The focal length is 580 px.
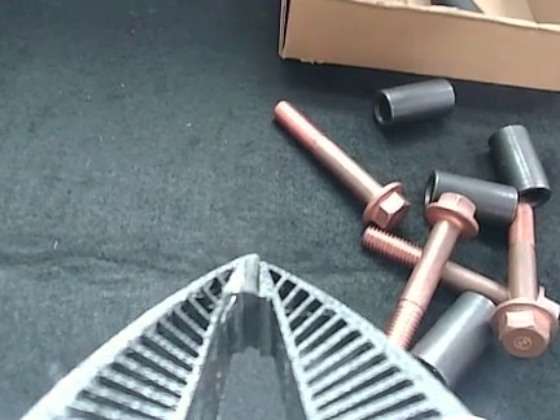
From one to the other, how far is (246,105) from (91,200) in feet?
0.311

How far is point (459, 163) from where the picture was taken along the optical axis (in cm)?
29.7

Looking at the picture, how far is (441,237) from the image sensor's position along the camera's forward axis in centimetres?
24.8

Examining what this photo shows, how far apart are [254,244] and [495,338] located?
4.13 inches

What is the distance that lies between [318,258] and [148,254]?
6.9 centimetres

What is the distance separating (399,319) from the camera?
0.742 ft

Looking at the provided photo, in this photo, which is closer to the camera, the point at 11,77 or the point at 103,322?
the point at 103,322

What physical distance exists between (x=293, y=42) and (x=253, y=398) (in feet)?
0.682

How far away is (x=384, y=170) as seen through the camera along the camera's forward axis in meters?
0.288

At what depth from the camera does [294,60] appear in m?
0.345

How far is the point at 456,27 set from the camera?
1.048 feet

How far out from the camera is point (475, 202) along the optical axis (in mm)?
265

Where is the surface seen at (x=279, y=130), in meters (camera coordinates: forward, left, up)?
(0.296, 0.000, 0.041)

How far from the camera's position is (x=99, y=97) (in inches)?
11.96

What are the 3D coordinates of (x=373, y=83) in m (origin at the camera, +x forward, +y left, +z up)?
(0.339, -0.055, 0.074)

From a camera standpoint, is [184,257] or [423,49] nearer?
[184,257]

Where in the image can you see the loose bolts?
(337, 160)
